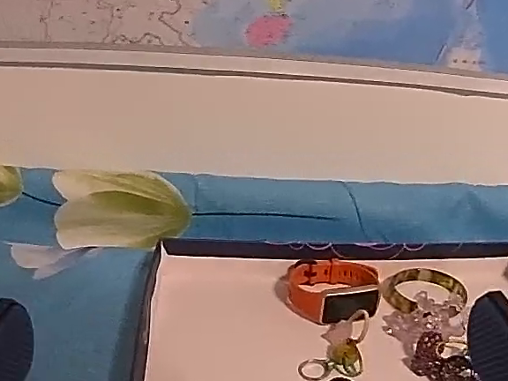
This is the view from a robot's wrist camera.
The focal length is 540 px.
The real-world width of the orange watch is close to 2.4 inches.
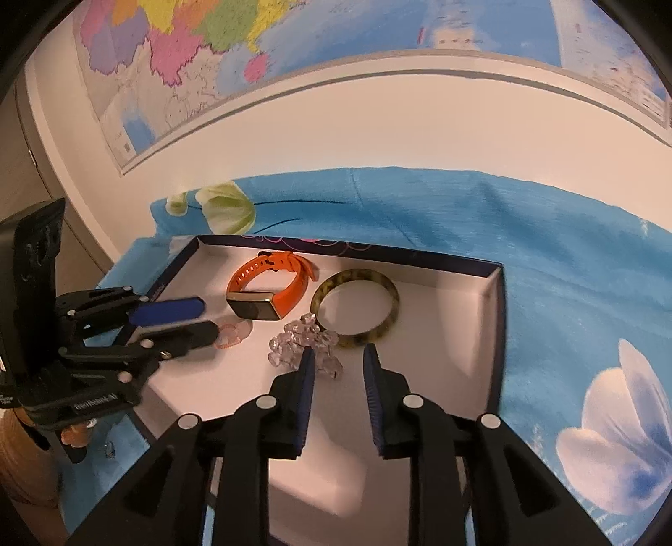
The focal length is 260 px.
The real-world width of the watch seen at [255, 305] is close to 2.6 inches.
